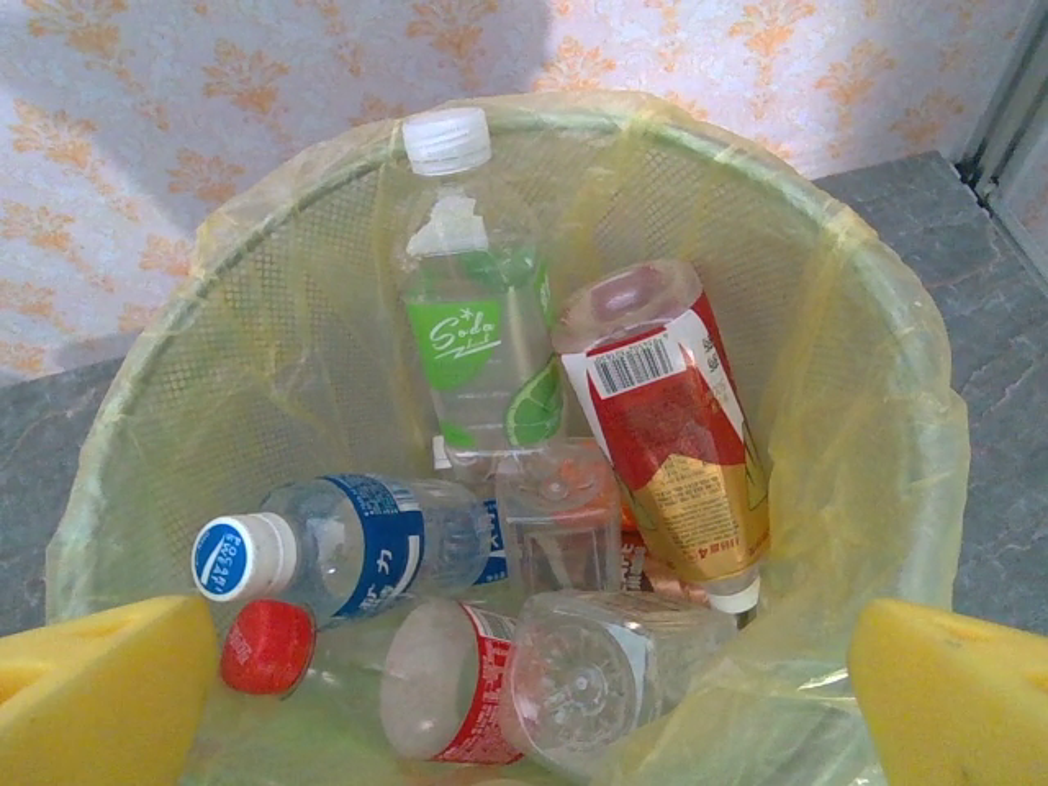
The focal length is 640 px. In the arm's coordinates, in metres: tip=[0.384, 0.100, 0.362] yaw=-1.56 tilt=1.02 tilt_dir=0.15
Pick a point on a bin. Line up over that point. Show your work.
Bin: pixel (248, 328)
Going straight down, the gripper lands at: (628, 710)
Gap right in the picture ≈ -0.140 m
Gap up in the picture ≈ 0.140 m
Picture right, in the arm's axes = (cos(yaw), sin(yaw)) = (cos(-1.56), sin(-1.56)) = (0.011, -1.000)
Picture up, in the arm's axes = (-sin(yaw), cos(yaw)) = (1.000, 0.011)
Move = gap right × picture right + gap up × picture up = -0.140 × (0.011, -1.000) + 0.140 × (1.000, 0.011) = (0.138, 0.142) m
Target = tip + move = (0.384, 0.100) + (0.138, 0.142) = (0.522, 0.242) m
Length of the move = √(0.138² + 0.142²) = 0.198 m
Already lined up (within 0.02 m)? 0.198 ≥ 0.02, so no
